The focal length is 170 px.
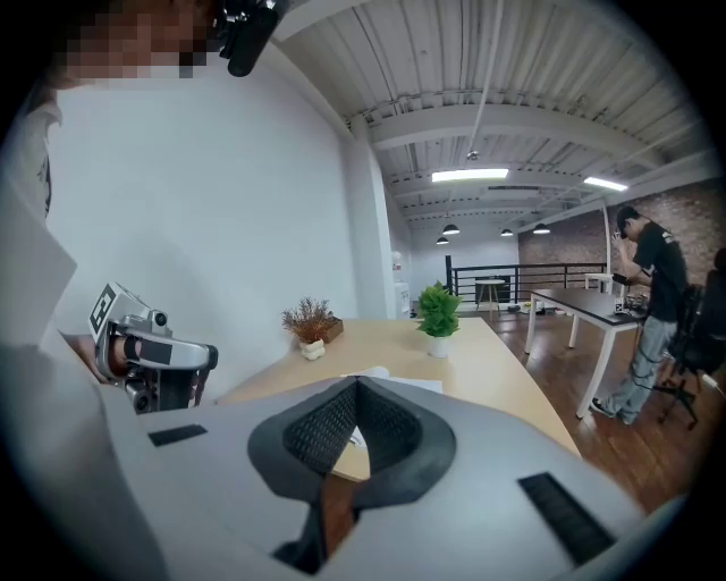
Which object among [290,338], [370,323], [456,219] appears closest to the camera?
[290,338]

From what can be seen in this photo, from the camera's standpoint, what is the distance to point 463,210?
435.4 cm

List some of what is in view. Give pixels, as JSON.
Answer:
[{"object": "book", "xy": [424, 386]}]

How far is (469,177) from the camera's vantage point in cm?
220.8

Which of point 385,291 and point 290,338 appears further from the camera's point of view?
point 385,291

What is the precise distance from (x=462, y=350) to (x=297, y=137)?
1.55 m

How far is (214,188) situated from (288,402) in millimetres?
764

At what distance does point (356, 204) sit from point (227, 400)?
181.4 centimetres

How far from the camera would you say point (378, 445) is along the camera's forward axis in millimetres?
82

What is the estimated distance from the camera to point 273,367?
26.08 inches

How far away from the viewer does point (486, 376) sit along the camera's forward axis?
0.45 metres

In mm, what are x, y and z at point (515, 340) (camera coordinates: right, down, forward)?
(2380, 769, 2070)

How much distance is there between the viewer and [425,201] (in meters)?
4.66

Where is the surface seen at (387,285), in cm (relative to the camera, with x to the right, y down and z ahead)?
(27.7, -6.1, 180.8)

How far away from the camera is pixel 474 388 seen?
415 mm

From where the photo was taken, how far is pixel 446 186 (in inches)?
136.05

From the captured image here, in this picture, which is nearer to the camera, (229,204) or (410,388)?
(410,388)

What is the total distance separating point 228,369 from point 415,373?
2.180ft
